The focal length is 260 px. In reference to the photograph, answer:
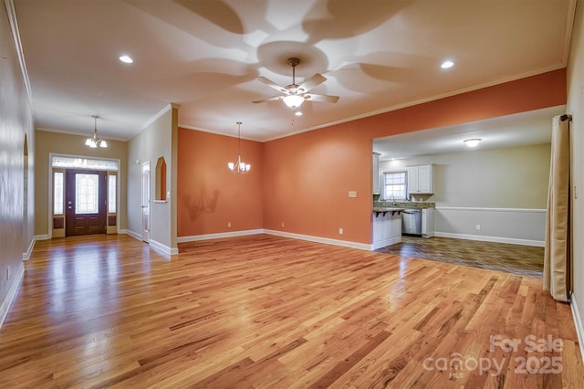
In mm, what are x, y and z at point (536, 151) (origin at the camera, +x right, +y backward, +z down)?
(6223, -6734, -1105)

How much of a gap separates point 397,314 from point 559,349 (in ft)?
3.92

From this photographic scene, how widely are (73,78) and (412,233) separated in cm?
865

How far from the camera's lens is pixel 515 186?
275 inches

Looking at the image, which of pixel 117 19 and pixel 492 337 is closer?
pixel 492 337

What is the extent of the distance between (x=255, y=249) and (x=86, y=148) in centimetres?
613

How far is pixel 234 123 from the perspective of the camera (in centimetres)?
659

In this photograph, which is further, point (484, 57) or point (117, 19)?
point (484, 57)

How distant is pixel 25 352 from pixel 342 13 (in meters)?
3.92

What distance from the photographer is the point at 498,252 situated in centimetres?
567

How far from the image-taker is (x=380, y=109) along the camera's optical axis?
17.8ft

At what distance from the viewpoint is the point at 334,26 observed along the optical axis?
9.14 ft

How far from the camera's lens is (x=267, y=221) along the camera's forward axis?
8359 mm

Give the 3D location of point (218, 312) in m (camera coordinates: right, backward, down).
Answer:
(-0.75, -2.69, 1.20)

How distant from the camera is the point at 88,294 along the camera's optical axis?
3166 mm

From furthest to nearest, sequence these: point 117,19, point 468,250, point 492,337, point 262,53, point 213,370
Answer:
point 468,250 → point 262,53 → point 117,19 → point 492,337 → point 213,370

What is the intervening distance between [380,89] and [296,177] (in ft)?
11.7

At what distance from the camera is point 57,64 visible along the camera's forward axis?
3602 mm

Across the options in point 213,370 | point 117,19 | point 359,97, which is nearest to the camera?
point 213,370

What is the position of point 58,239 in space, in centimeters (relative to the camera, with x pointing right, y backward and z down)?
(-627, -711, 121)

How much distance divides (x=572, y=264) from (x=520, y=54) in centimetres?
256

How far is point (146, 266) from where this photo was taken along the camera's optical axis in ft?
14.6

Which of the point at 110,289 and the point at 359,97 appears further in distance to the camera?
the point at 359,97
